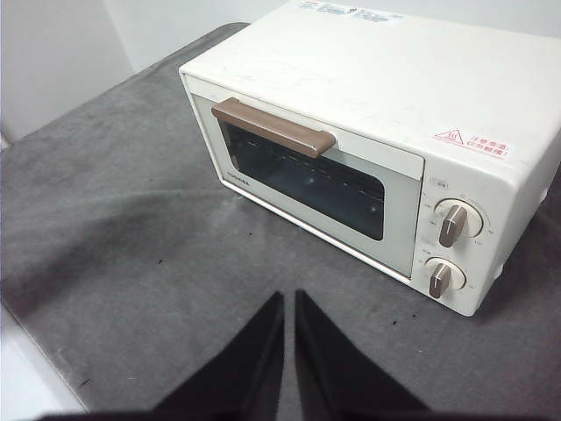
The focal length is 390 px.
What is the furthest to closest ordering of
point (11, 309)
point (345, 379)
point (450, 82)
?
point (11, 309) > point (450, 82) > point (345, 379)

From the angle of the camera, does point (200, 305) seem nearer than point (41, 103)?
Yes

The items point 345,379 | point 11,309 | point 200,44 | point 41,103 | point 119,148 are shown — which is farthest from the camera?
point 41,103

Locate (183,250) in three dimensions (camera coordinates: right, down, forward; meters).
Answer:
(-0.138, 0.054, 0.524)

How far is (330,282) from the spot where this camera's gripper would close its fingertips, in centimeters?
34.4

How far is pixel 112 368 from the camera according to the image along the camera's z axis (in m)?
0.423

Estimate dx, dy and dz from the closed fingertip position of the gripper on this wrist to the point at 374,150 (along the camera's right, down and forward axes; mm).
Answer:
(70, -78, 199)

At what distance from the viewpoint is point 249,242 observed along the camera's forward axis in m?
0.518

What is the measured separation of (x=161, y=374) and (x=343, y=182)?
27.4 centimetres

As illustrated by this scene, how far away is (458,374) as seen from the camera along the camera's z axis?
37.1 cm

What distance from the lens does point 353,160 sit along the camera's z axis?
13.69 inches

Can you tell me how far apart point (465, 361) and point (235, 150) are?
35.3cm

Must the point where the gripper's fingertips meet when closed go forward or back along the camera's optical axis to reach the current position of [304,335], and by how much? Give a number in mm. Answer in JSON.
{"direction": "back", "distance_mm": 29}

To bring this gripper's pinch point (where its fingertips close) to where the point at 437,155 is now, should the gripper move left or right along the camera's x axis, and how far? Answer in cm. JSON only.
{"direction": "right", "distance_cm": 10.8}

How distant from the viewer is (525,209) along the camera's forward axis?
33.6cm

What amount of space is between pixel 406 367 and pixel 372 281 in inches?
3.90

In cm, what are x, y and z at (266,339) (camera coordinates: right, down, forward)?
(-0.5, 3.0, 9.0)

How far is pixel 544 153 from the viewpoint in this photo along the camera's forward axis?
11.03 inches

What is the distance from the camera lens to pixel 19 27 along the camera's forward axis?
4.006 feet

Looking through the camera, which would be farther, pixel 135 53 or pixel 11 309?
pixel 135 53

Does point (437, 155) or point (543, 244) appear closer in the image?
point (437, 155)

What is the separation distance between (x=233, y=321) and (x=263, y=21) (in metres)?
0.363

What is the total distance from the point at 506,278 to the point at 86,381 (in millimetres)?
462

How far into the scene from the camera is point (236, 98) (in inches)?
15.90

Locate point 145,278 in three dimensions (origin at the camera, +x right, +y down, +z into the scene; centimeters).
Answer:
(-18.0, 8.7, 50.1)

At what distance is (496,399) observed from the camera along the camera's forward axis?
13.90 inches

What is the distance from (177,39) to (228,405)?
1346mm
